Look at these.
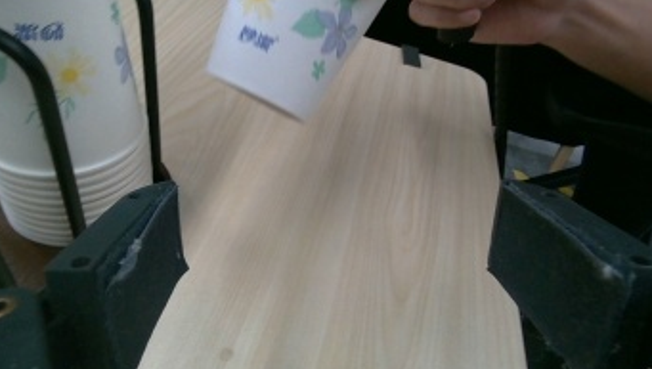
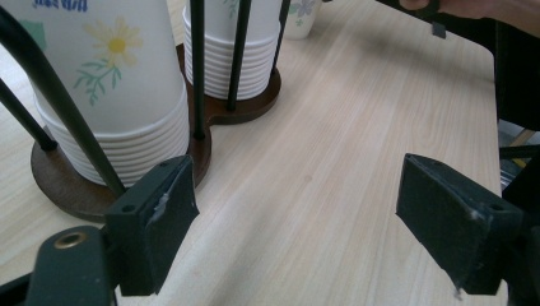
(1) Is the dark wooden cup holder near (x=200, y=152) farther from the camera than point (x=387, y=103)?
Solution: nope
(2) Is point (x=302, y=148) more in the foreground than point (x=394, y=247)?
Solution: nope
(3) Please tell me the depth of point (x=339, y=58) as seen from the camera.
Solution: 326 mm
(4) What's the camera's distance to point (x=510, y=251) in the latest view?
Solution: 63 mm
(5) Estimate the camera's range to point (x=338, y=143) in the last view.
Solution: 239 mm
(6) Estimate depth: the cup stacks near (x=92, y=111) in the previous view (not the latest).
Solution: 158 mm
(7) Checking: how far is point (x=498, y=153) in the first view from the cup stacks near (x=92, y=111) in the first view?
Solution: 339 mm
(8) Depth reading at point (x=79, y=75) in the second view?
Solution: 106 mm
